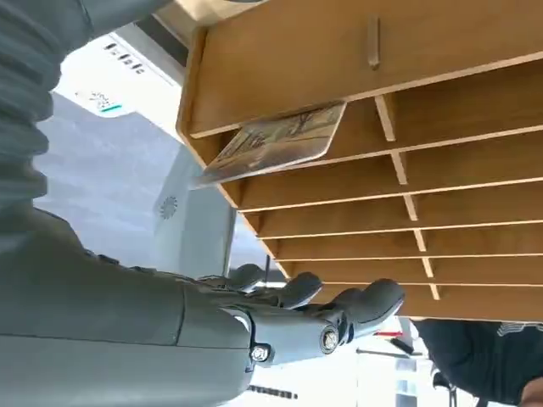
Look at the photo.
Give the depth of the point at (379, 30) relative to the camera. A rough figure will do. 6 in
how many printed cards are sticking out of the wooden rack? There's one printed card sticking out.
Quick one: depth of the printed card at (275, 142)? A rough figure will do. 6 in
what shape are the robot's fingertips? rounded, like smooth knobs
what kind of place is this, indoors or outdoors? It looks like an indoor space.
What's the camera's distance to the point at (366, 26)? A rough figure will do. 6 in
